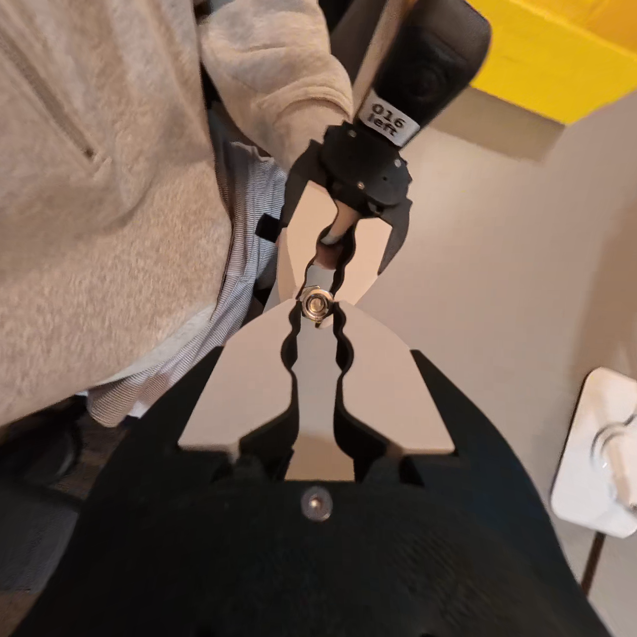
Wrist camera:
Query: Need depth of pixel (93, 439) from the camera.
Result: approx. 942 mm
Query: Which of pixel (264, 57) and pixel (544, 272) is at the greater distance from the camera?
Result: pixel (544, 272)
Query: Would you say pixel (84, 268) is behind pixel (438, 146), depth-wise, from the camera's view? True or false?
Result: false
